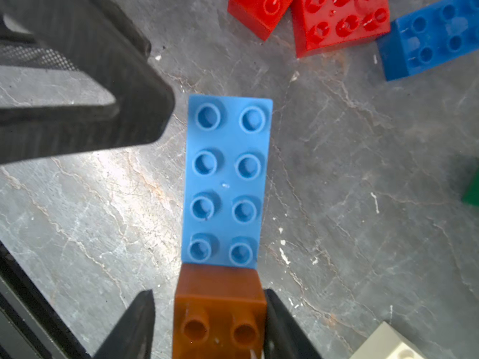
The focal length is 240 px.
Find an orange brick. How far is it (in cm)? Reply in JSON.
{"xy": [220, 305], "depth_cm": 7.9}
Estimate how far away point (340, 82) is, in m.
0.161
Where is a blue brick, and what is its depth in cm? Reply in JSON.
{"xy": [227, 136], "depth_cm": 8.9}
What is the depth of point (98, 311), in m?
0.190
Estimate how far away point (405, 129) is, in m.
0.164
